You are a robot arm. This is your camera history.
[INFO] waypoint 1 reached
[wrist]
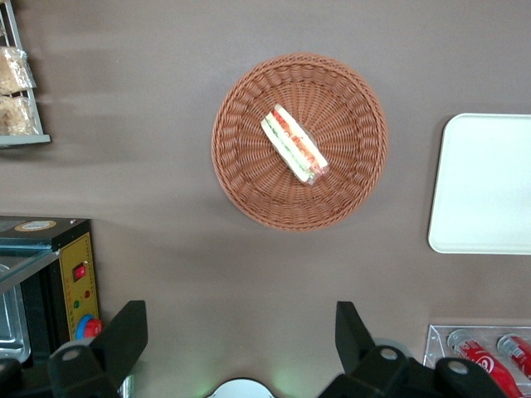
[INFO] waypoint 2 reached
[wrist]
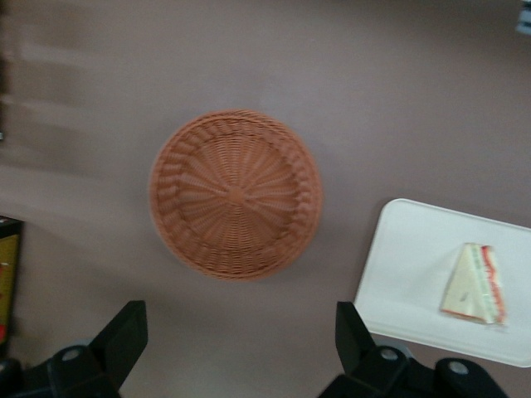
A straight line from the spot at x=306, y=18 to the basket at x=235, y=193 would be 32.6cm long.
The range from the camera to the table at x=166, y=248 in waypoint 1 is 64.0cm.
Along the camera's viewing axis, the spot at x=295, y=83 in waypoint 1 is 55.2cm out.
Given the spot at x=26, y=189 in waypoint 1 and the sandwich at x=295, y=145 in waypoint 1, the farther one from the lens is the spot at x=26, y=189 in waypoint 1.
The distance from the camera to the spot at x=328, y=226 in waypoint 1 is 56.5cm.
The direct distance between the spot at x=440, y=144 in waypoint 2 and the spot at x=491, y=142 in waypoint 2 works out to 8.8cm.
